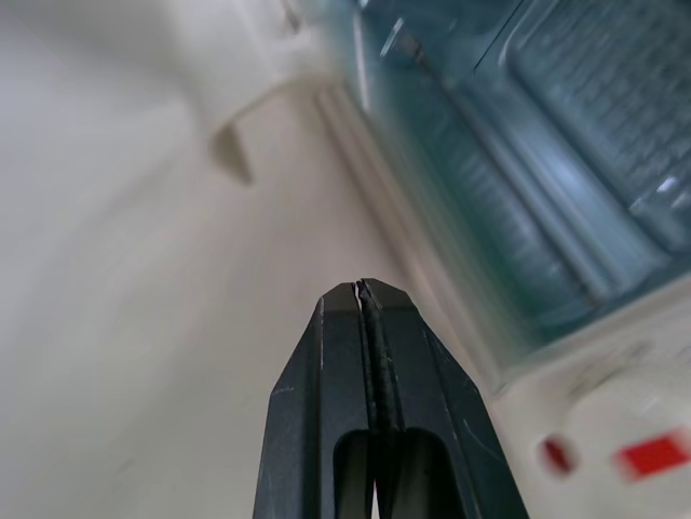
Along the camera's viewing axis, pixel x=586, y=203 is 33.4 cm out.
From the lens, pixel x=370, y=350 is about 7.0 cm away.
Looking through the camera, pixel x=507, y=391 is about 18.3 cm away.
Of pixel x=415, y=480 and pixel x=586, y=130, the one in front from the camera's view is pixel x=415, y=480.
